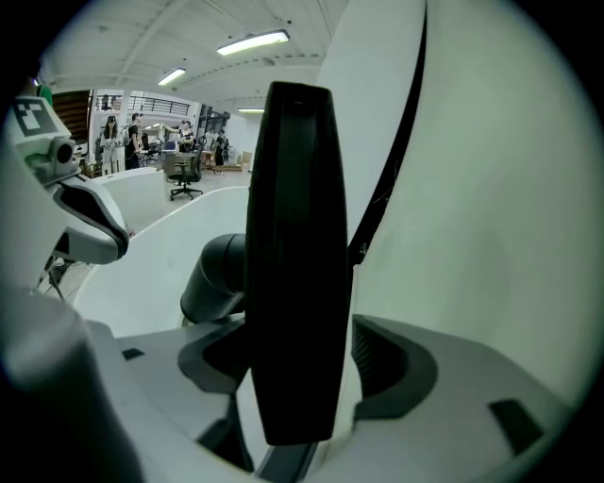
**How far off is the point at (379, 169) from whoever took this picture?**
Approximately 0.266 m.

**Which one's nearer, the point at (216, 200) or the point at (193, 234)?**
The point at (193, 234).

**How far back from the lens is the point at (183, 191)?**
Close to 2.118 m.

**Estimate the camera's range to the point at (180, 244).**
It's 0.694 m away.

